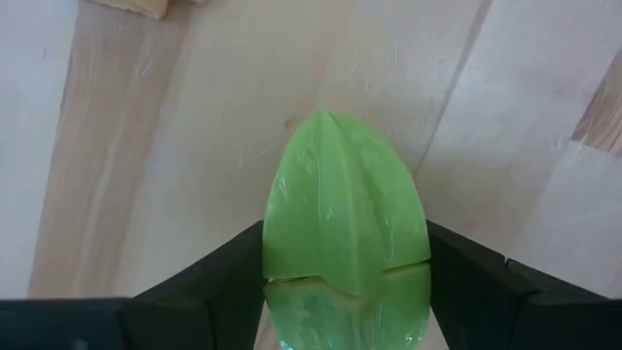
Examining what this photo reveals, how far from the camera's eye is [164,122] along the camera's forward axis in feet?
0.38

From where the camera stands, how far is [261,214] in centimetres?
11.9

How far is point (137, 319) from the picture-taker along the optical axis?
40 millimetres

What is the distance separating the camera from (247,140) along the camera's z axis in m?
0.11

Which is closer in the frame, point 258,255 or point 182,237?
point 258,255

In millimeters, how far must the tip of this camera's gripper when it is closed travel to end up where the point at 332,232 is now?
26

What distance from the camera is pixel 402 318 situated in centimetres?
8.8

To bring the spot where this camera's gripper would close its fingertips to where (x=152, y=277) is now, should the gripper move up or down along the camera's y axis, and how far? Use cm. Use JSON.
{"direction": "down", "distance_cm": 2.2}

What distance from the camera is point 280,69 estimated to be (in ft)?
0.36

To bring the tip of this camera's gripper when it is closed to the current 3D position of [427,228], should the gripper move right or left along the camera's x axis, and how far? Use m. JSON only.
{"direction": "right", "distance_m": 0.024}

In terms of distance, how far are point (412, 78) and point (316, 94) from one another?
0.108 feet

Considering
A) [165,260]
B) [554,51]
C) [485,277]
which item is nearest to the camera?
[485,277]

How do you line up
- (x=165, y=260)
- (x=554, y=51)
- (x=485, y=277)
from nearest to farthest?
(x=485, y=277), (x=554, y=51), (x=165, y=260)

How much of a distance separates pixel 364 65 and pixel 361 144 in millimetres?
34

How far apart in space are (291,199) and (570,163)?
0.10 m

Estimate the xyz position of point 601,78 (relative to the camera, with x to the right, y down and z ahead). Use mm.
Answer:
(95, -33, 103)

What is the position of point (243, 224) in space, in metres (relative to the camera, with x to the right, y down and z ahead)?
(-0.026, 0.018, 0.120)

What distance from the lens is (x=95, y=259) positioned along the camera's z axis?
0.13m

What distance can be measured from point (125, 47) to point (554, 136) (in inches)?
5.99

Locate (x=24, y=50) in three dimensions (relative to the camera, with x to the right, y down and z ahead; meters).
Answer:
(-0.104, -0.046, 0.114)

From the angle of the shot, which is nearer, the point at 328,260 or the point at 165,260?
the point at 328,260

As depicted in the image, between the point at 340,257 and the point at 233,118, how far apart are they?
0.205ft

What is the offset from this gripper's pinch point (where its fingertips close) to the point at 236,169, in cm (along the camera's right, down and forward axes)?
(-3.8, -2.1, 0.7)

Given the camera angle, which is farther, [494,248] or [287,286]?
[494,248]

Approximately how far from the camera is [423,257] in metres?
0.09

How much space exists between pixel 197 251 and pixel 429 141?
0.315 ft

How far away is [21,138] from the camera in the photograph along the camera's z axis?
0.12m
